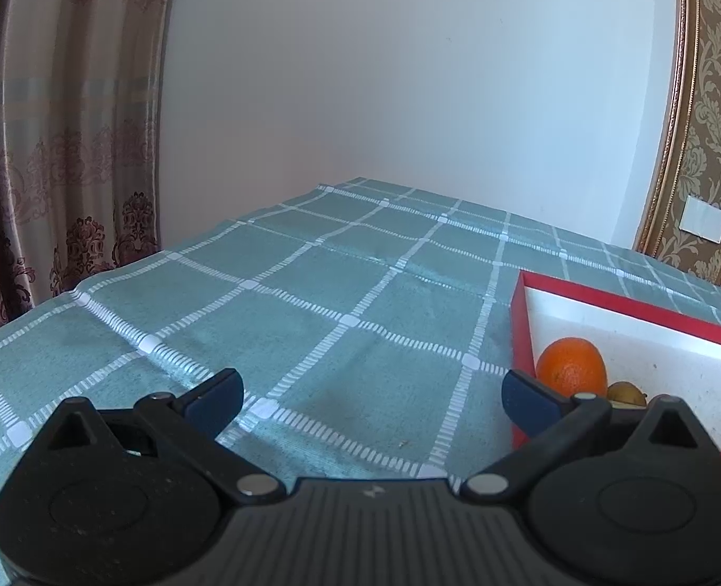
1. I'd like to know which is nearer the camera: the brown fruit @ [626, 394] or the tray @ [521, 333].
brown fruit
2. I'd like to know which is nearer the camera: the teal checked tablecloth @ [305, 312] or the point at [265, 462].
point at [265, 462]
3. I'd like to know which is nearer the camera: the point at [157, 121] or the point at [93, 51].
point at [93, 51]
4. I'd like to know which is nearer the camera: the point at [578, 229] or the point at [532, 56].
point at [532, 56]
